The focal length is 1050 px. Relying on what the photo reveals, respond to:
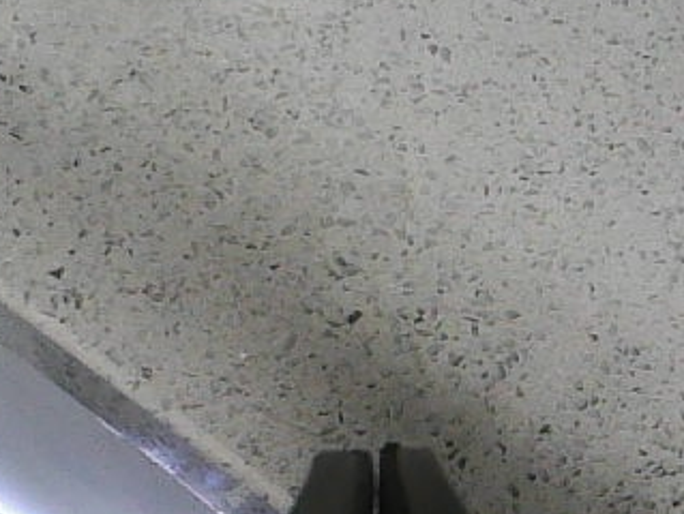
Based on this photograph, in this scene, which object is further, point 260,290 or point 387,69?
point 387,69

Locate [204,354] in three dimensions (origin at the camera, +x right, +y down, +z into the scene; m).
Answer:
(-0.030, 0.021, 0.228)

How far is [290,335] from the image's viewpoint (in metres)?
0.232

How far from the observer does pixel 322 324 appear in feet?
0.768

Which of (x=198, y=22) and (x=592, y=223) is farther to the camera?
(x=198, y=22)

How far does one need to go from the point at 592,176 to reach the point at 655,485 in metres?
0.079

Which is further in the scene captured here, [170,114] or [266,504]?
[170,114]

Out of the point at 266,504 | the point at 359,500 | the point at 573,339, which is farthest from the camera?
the point at 573,339

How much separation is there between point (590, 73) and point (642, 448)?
0.342 ft

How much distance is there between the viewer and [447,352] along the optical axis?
233 millimetres

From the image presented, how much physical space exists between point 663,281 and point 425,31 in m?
0.092

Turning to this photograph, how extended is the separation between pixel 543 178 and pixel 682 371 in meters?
0.058

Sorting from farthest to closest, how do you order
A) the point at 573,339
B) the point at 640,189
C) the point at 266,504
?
the point at 640,189 > the point at 573,339 > the point at 266,504

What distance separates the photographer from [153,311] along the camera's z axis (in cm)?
23.3

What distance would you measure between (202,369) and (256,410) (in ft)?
0.049

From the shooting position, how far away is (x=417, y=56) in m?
0.277

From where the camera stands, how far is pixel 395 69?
27.4 cm

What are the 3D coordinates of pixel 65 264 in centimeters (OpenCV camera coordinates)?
(-6.2, 0.2, 23.7)

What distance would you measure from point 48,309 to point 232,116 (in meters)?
0.067

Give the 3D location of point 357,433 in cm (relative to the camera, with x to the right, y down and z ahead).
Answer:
(0.3, 3.7, 22.2)

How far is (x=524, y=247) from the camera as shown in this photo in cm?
24.8

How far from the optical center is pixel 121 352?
0.227m

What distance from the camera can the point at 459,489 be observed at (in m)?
0.218
